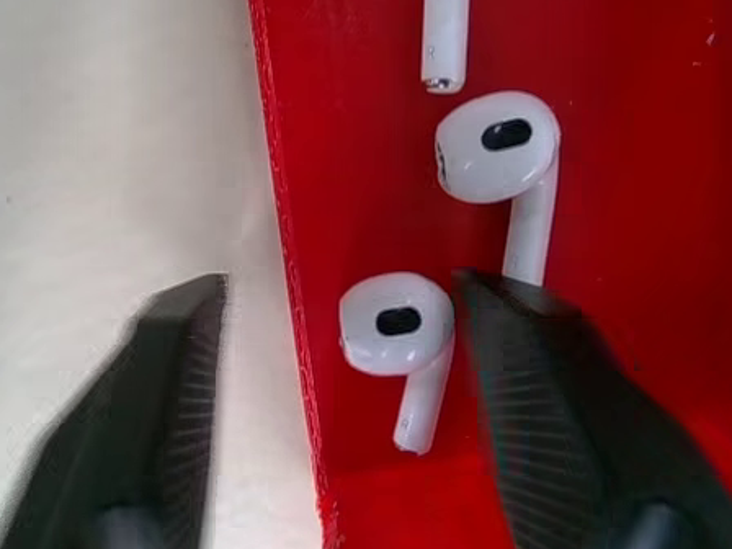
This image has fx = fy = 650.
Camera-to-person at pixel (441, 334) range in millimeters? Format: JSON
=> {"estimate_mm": null}
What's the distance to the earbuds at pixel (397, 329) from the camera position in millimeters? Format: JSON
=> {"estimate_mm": 102}
